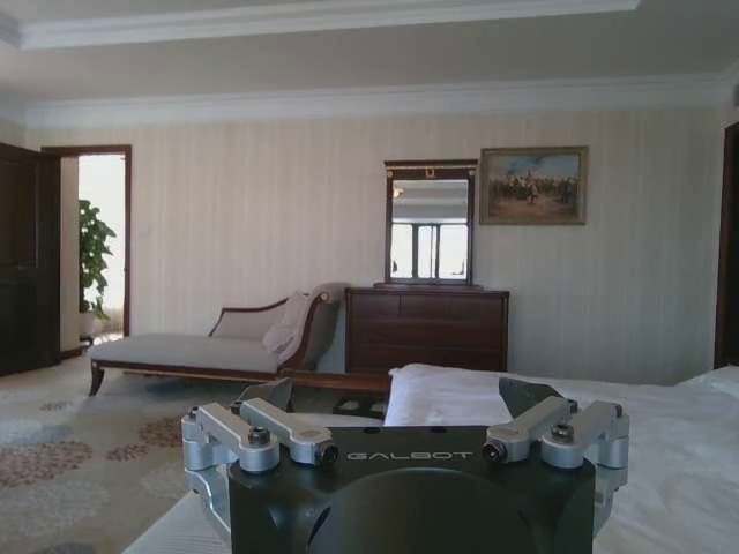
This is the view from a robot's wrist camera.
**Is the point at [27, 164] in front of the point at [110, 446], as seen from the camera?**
No.

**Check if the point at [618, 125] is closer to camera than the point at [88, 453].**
No.

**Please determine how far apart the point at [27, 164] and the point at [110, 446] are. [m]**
2.90 metres.

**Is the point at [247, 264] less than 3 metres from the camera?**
No.

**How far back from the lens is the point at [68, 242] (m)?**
4.34 metres.

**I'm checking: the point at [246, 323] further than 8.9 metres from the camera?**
No.

